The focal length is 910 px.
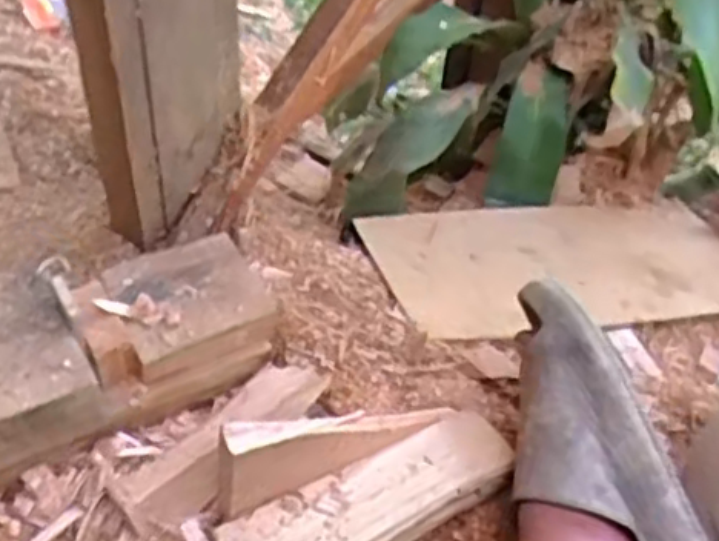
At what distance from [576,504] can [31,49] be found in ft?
2.81

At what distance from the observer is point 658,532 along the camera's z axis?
0.56 m

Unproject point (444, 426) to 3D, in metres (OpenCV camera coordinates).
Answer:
(0.061, 0.112, 0.656)

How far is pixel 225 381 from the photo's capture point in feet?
2.22

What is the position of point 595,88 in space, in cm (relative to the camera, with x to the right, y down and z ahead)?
(27.4, -21.2, 105.9)

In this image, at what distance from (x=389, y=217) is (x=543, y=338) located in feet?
1.19

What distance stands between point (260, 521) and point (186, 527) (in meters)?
0.05

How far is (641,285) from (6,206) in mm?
610

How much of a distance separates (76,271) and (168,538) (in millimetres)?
249

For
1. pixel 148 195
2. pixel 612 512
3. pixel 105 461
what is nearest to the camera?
pixel 612 512

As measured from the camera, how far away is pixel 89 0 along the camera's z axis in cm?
58.8

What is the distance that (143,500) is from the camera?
1.954ft

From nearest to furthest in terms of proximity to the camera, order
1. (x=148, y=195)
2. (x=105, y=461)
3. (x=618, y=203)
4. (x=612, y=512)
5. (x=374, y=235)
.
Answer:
(x=612, y=512), (x=105, y=461), (x=148, y=195), (x=374, y=235), (x=618, y=203)

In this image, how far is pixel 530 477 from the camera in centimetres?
59.7

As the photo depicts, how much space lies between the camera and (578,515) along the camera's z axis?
0.58 meters

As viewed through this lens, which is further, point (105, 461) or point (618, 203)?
point (618, 203)

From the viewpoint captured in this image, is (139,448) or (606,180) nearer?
(139,448)

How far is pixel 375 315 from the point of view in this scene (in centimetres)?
80.5

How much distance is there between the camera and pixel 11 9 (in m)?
1.24

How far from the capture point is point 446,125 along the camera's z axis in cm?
104.5

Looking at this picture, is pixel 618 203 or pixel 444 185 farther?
pixel 444 185

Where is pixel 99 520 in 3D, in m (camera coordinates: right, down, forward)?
(-0.175, 0.168, 0.614)

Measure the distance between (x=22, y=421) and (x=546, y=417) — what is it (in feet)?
1.11
